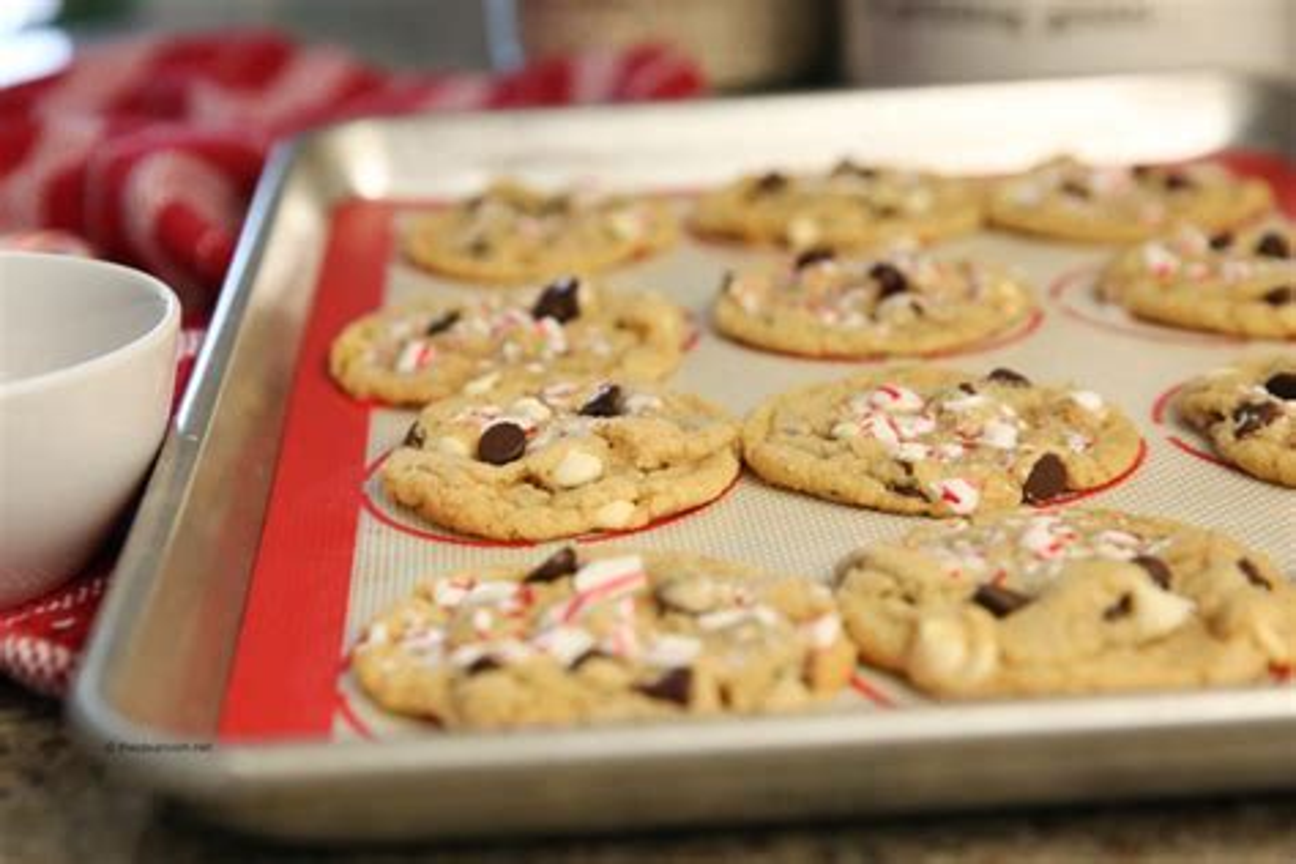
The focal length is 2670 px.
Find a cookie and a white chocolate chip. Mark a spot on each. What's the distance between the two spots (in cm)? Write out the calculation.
Cookie: pixel (605, 641), depth: about 44.1 cm
White chocolate chip: pixel (950, 652), depth: about 43.4 cm
Gap in the image plane: about 5.6 cm
Depth gap = 44.1 - 43.4 = 0.7 cm
Straight-line distance = sqrt(gap in the image plane^2 + depth gap^2) = sqrt(5.6^2 + 0.7^2) = 5.6 cm
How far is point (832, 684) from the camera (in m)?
0.44
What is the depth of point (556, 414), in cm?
53.9
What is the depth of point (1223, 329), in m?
0.59
